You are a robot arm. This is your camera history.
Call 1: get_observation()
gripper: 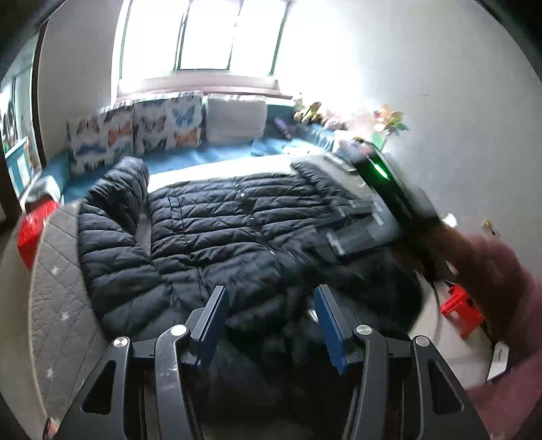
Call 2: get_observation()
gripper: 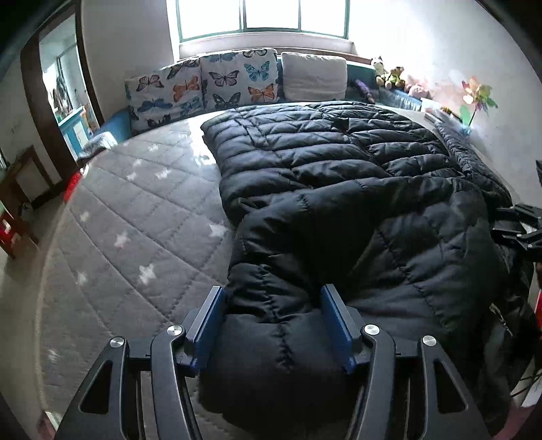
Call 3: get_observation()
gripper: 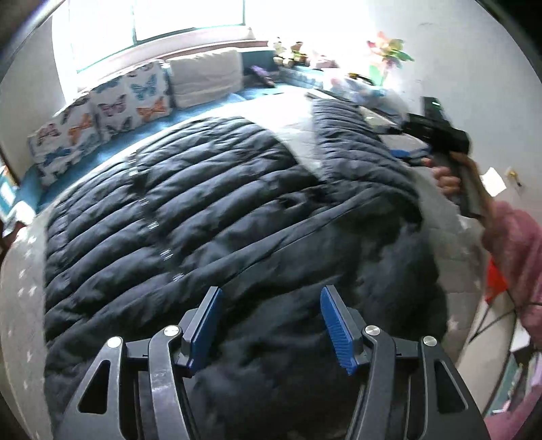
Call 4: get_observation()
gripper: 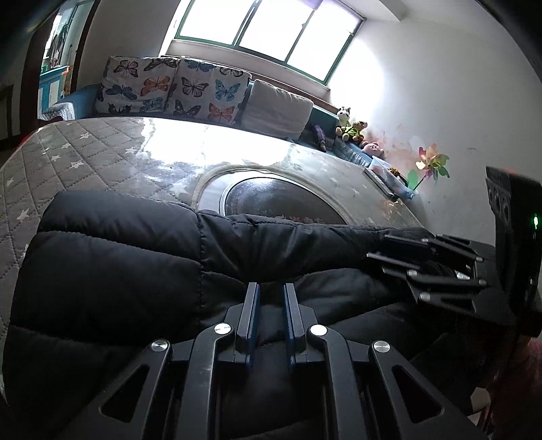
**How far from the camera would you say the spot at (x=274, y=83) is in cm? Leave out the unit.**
181.8

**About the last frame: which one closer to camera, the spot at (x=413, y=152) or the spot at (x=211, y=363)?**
spot at (x=211, y=363)

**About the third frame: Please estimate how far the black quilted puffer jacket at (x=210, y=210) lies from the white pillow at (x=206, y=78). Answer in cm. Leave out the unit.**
163.3

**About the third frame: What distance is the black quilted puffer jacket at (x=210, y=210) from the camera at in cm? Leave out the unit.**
23.4

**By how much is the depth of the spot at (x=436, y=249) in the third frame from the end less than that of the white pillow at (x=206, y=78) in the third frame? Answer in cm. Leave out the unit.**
110.8

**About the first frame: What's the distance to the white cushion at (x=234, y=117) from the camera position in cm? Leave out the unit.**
170.4

